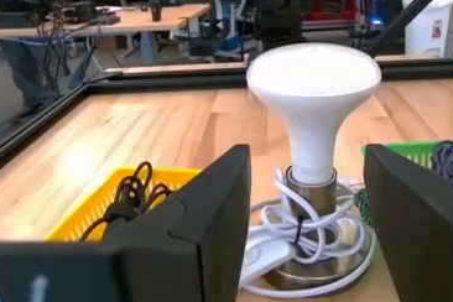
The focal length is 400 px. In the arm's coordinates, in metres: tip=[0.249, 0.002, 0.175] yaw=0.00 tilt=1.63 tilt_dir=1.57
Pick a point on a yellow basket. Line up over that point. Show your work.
Yellow basket: pixel (68, 229)
Where the gripper would land: below the picture
Error right in the picture ≈ -0.173 m
Error up in the picture ≈ 0.164 m
Picture right, in the arm's axes = (cos(yaw), sin(yaw)) = (cos(0.00), sin(0.00)) = (1.000, 0.000)
Picture up, in the arm's axes = (-sin(yaw), cos(yaw)) = (0.000, 1.000)
Move = error right · picture right + error up · picture up = -0.173 · (1.000, 0.000) + 0.164 · (0.000, 1.000) = (-0.173, 0.164) m
Target = tip + move = (0.249, 0.002) + (-0.173, 0.164) = (0.076, 0.166) m
Length of the move = √((-0.173)² + 0.164²) = 0.238 m
Lined up before moving (within 0.02 m)? 0.238 ≥ 0.02, so no
